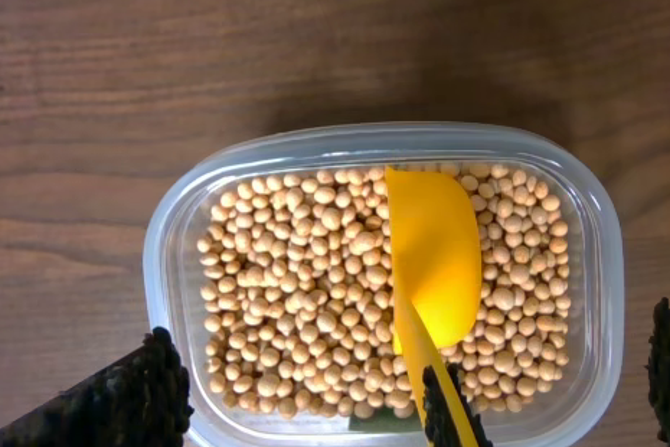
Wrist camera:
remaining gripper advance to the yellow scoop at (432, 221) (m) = 0.06
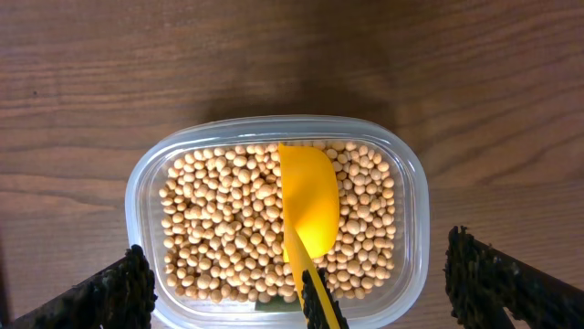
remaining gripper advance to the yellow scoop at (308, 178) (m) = 0.06
